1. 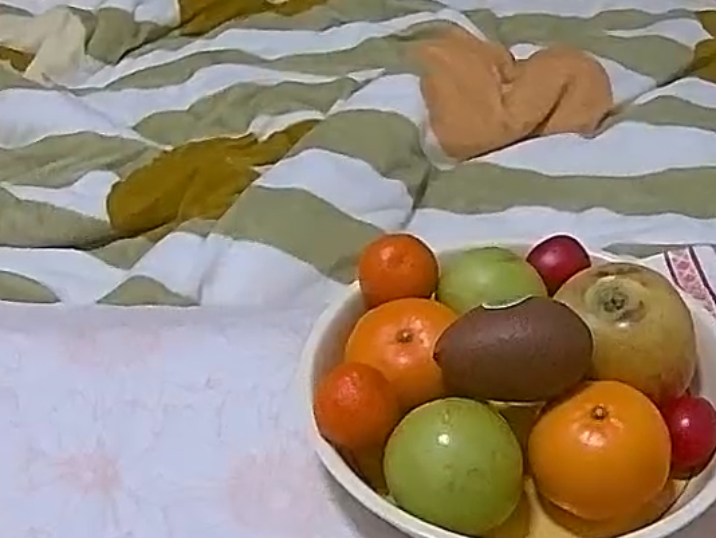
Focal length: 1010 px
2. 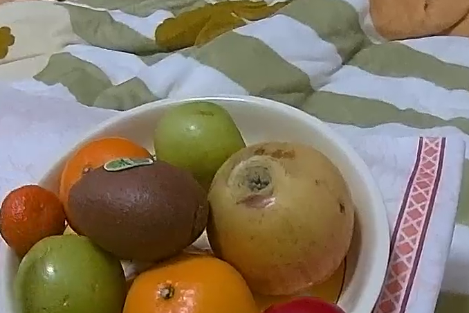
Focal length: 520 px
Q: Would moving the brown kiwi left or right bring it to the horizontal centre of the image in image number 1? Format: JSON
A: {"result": "left"}
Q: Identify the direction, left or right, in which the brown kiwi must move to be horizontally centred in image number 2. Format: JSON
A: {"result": "right"}
